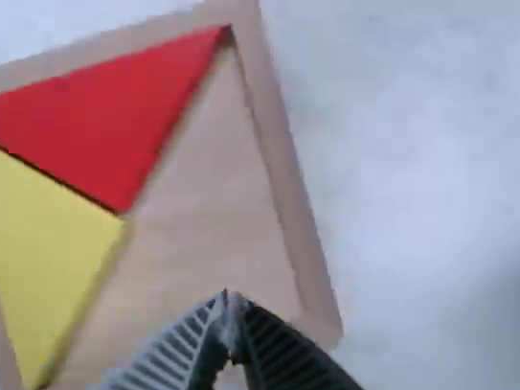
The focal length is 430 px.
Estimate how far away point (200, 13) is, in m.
0.147
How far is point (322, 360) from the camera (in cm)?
9.8
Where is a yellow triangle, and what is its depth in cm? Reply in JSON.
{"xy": [48, 240], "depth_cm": 15.4}
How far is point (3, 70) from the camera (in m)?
0.152
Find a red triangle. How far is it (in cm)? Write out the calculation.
Location: (93, 125)
Endpoints: (82, 68), (127, 210)
Size in the image = √((127 - 82)² + (210 - 68)²) = 149 px
Real size ≈ 5.1 cm
Depth = focal length × real size / size in the image = 430 × 5.1 / 149 = 14.7 cm
